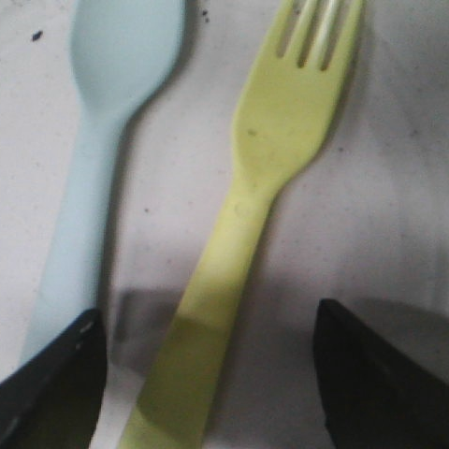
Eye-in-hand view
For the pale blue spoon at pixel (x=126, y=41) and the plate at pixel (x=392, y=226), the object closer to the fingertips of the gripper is the plate.
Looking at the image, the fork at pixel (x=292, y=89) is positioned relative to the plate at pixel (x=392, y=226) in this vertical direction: up.
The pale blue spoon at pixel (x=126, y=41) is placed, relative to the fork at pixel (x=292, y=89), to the left in this shot.
